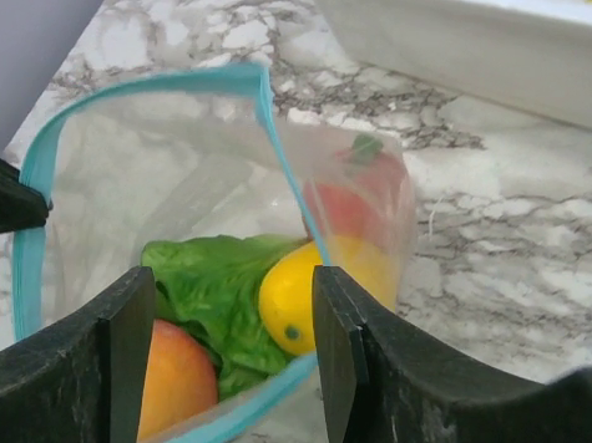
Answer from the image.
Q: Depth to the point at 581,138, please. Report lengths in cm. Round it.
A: About 41 centimetres.
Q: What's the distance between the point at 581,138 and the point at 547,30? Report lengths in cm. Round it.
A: Best guess: 13 centimetres.
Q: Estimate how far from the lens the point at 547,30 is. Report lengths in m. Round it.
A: About 0.32 metres.
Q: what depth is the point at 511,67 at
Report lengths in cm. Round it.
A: Its depth is about 38 centimetres.
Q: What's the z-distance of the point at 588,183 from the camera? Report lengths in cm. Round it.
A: 40 centimetres.
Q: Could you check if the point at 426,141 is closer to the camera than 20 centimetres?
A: No.
